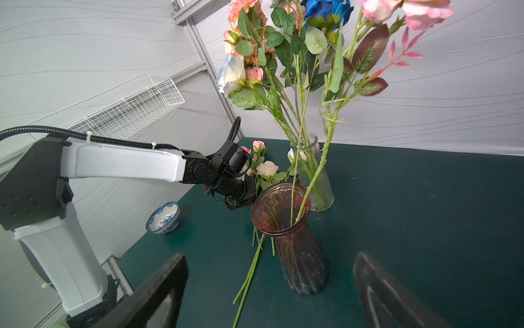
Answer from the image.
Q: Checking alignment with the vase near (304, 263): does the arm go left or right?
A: Looks like right.
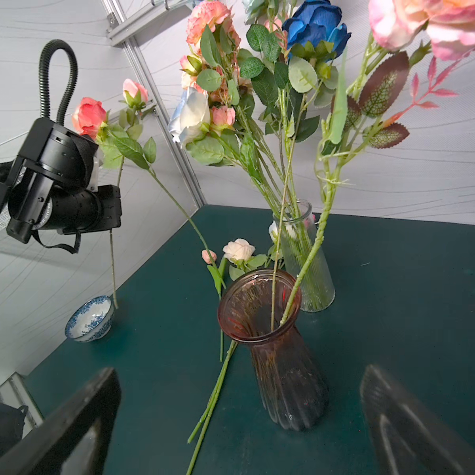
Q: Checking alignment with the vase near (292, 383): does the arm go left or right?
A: Looks like right.
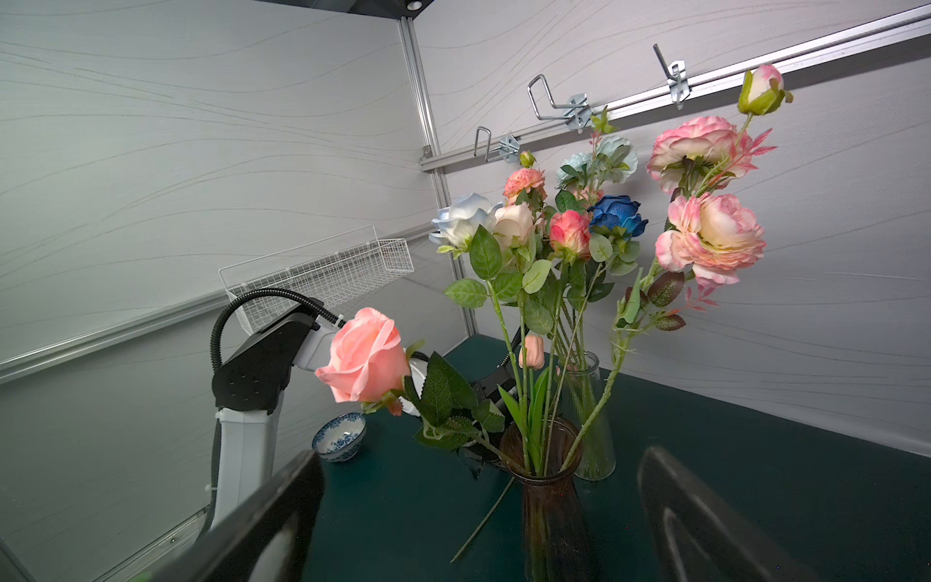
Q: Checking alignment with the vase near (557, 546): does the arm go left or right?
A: Looks like right.
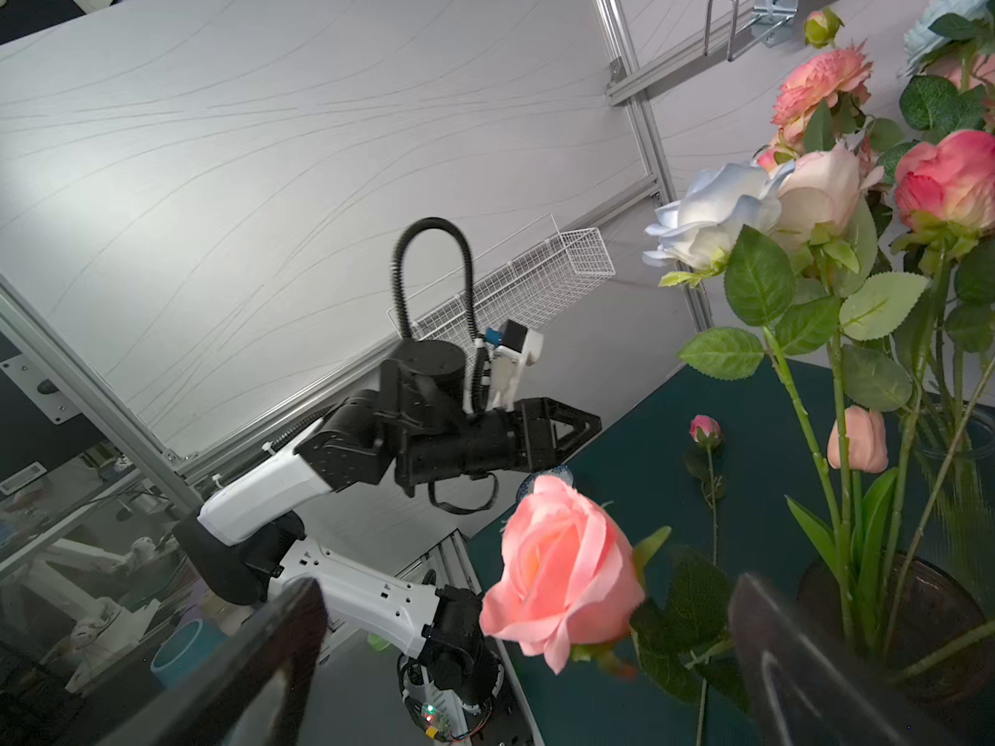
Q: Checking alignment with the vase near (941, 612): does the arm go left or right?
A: Looks like right.
